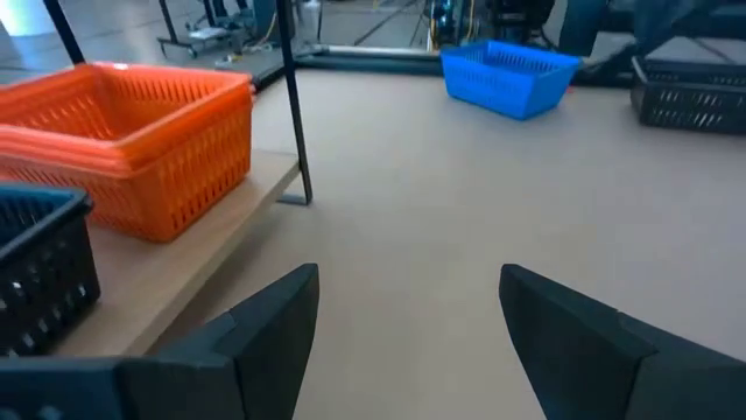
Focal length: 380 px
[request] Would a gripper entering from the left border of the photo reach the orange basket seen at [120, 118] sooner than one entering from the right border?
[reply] yes
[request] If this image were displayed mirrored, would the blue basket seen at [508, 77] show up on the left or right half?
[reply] left
